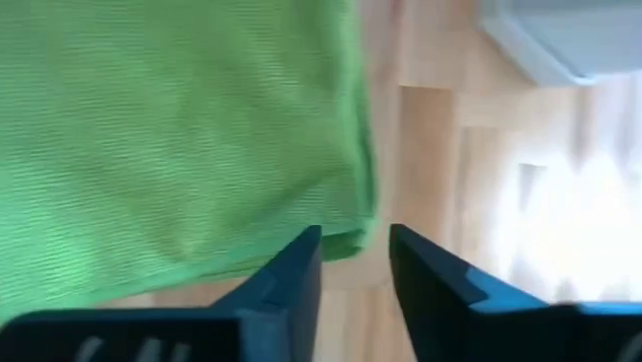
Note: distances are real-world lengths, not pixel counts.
Work out how far pixel column 264, row 33 is from pixel column 381, row 121. 7.7 centimetres
For my depth test, please say which of pixel column 318, row 273 and pixel column 264, row 33 is the farther object. pixel column 264, row 33
How far are pixel column 368, row 157 and pixel column 170, row 248 from each other? 11.4 centimetres
Quick one: depth of pixel column 435, row 318? 7.1 centimetres
Pixel column 435, row 318 from pixel column 318, row 273, distance? 3.3 centimetres
Checking: how far is pixel column 170, row 248 from my camera right now? 16.6 centimetres
Taking 40 centimetres as the threshold, is pixel column 368, row 157 beyond it from the camera? Answer yes or no. no
Could you estimate how far pixel column 256, row 227 is from the camera? 17.5 centimetres
